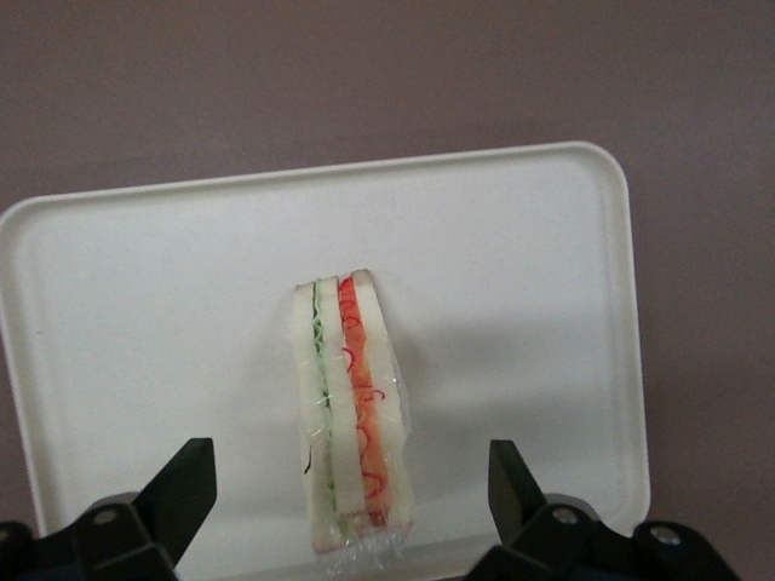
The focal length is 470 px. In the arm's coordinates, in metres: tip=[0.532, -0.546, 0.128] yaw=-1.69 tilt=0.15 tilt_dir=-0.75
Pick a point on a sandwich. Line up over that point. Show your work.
Sandwich: at (352, 418)
Spot straight below the gripper: (353, 397)
Error right in the image ≈ 0.000 m
Error up in the image ≈ -0.008 m
Image right, in the arm's axes = (cos(yaw), sin(yaw)) = (cos(-1.69), sin(-1.69)) = (-0.119, -0.993)
Image up, in the arm's axes = (-sin(yaw), cos(yaw)) = (0.993, -0.119)
Move = error right × image right + error up × image up = 0.000 × (-0.119, -0.993) + (-0.008) × (0.993, -0.119) = (-0.008, 0.001) m
Goal = tip + move = (0.532, -0.546) + (-0.008, 0.001) = (0.524, -0.545) m
Distance to move = √((-0.008)² + 0.001²) = 0.008 m
Lined up to begin with (within 0.02 m)? 0.008 < 0.02, so yes
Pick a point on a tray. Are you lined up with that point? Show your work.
Tray: at (159, 304)
Spot straight below the gripper: (353, 397)
Error right in the image ≈ -0.115 m
Error up in the image ≈ 0.044 m
Image right, in the arm's axes = (cos(yaw), sin(yaw)) = (cos(-1.69), sin(-1.69)) = (-0.119, -0.993)
Image up, in the arm's axes = (-sin(yaw), cos(yaw)) = (0.993, -0.119)
Move = error right × image right + error up × image up = -0.115 × (-0.119, -0.993) + 0.044 × (0.993, -0.119) = (0.057, 0.109) m
Goal = tip + move = (0.532, -0.546) + (0.057, 0.109) = (0.589, -0.437) m
Distance to move = √(0.057² + 0.109²) = 0.123 m
Lined up (within 0.02 m)? 0.123 ≥ 0.02, so no
